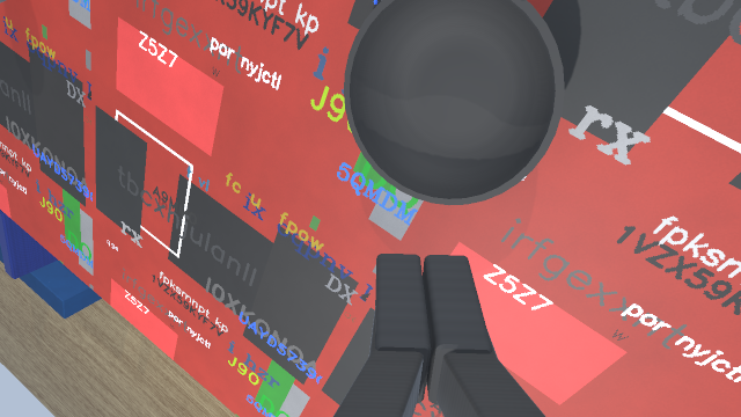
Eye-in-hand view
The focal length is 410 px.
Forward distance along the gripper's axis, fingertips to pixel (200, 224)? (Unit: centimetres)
Looks like 18.7 centimetres.
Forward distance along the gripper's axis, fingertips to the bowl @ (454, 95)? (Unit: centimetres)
Looks like 11.7 centimetres.
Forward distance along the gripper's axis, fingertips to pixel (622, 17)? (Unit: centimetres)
Looks like 10.0 centimetres.
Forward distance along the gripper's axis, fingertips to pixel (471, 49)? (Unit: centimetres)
Looks like 11.8 centimetres.
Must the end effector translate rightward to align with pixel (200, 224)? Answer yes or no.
No
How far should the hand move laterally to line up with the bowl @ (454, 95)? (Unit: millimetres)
Approximately 24 millimetres right.
